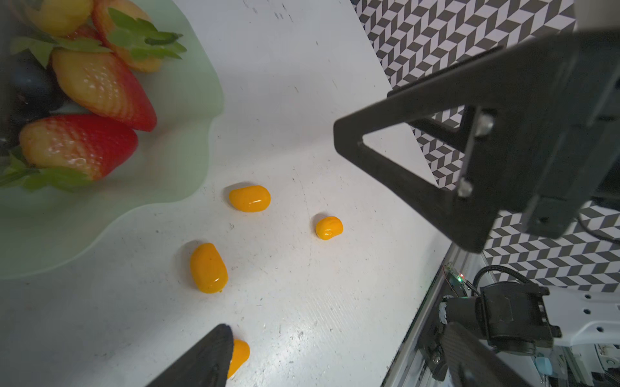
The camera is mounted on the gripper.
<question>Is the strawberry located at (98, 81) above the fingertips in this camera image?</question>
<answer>Yes.</answer>
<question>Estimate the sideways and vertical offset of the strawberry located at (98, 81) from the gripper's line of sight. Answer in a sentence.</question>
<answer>To aim the arm at the strawberry located at (98, 81), jog it 13.9 centimeters to the left and 9.1 centimeters up.</answer>
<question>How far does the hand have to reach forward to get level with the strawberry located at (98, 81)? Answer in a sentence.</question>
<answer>In the pointing direction, the distance still to close between the jaws and the strawberry located at (98, 81) is 8.8 centimeters.</answer>
